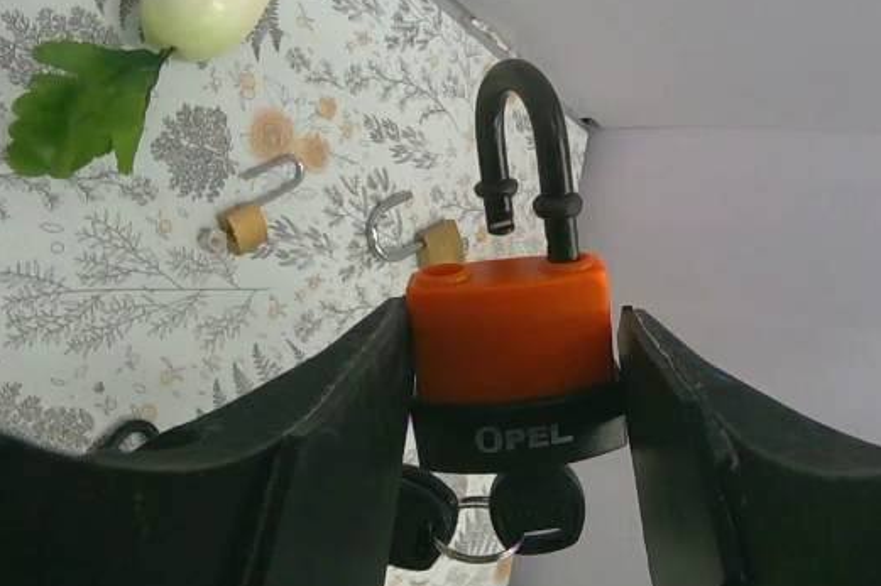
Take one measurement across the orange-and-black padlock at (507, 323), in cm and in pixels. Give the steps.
Real size ≈ 8.0 cm
Opposite edges: (480, 87), (524, 466)
Size in pixels = √((524 − 480)² + (466 − 87)²) = 382 px
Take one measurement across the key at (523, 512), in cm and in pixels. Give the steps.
Real size ≈ 2.2 cm
Opposite edges: (490, 516), (584, 505)
Size in pixels = √((584 − 490)² + (516 − 505)²) = 95 px
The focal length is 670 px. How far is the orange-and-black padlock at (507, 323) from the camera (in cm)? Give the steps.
Depth = focal length × real size / size in pixels = 670 × 8.0 / 382 = 14.0 cm
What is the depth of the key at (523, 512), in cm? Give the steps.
Depth = focal length × real size / size in pixels = 670 × 2.2 / 95 = 15.5 cm
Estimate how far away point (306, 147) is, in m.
0.503
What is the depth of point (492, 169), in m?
0.150
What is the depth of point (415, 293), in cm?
13.4
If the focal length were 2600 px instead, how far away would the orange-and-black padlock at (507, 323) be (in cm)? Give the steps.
Depth = focal length × real size / size in pixels = 2600 × 8.0 / 382 = 54.5 cm
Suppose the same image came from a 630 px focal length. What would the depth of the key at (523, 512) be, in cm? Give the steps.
Depth = focal length × real size / size in pixels = 630 × 2.2 / 95 = 14.6 cm
